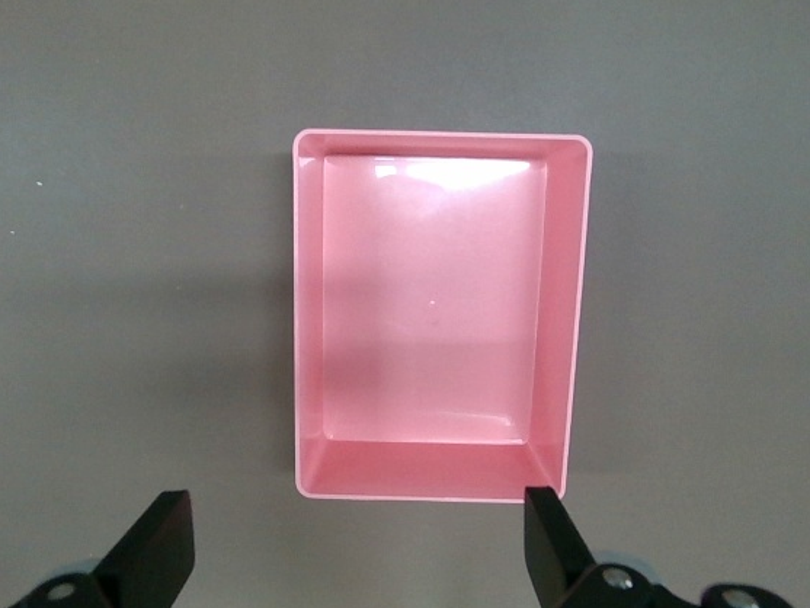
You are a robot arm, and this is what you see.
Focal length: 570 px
how far forward along the gripper's pointing direction is the pink bin @ [439, 240] relative to the finger tips 0.406 m
For this frame, decide whether the end effector is aligned with the pink bin @ [439, 240] to within 0.05 m. Write 1 for yes and 0 for no. 0
